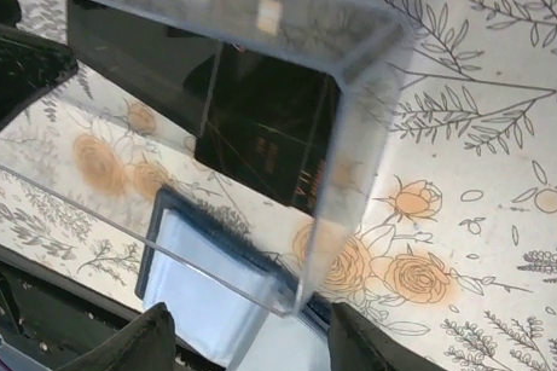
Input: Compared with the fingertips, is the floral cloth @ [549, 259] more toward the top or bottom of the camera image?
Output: top
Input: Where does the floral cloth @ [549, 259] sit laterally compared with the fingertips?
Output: 11.0 centimeters right
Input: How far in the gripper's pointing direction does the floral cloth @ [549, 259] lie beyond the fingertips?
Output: 3.8 centimeters
